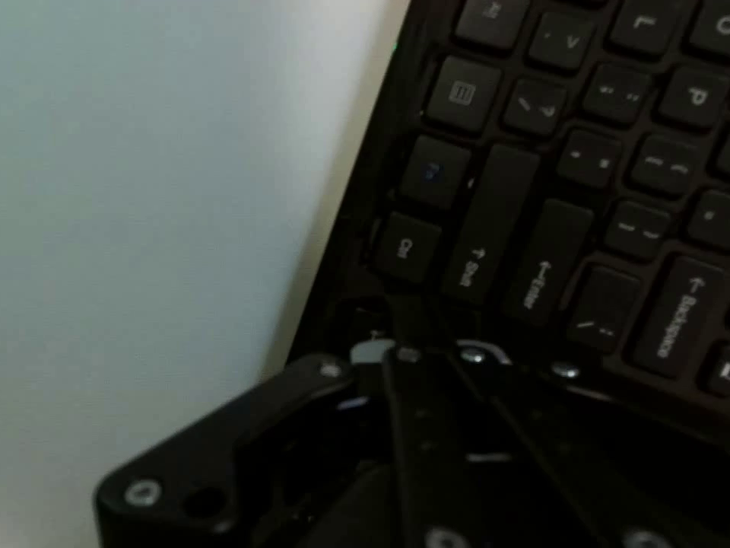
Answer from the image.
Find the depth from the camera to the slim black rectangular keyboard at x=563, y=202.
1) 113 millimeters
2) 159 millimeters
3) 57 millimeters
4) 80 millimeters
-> 2
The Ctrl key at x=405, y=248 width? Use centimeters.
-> 1.8 centimeters
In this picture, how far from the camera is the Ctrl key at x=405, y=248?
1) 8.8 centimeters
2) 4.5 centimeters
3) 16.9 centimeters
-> 3
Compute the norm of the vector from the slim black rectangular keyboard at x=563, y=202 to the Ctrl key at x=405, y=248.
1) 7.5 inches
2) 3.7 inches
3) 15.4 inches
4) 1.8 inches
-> 4
